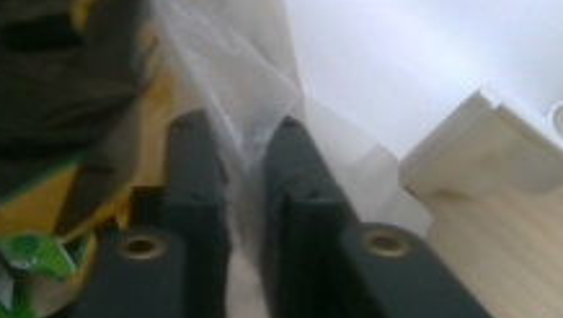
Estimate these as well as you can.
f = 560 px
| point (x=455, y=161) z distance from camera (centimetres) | 20.1 |
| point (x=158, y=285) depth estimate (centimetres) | 6.3 |
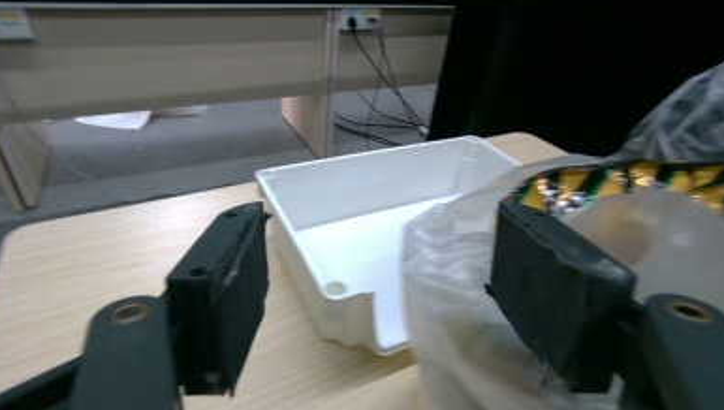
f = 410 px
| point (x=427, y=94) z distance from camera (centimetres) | 231.5 |
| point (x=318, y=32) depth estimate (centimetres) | 163.6 |
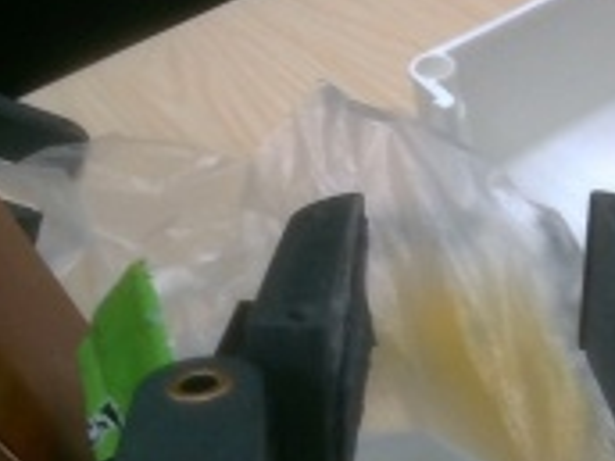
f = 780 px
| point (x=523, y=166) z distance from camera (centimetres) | 36.8 |
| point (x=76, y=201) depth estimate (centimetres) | 30.0 |
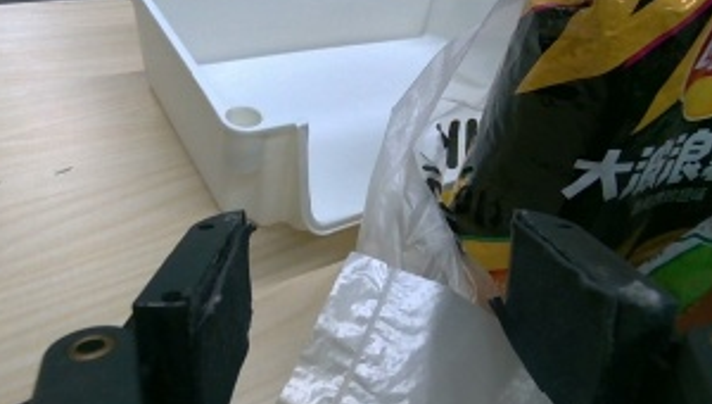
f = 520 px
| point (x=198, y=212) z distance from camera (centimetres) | 27.9 |
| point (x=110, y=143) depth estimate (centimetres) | 30.2 |
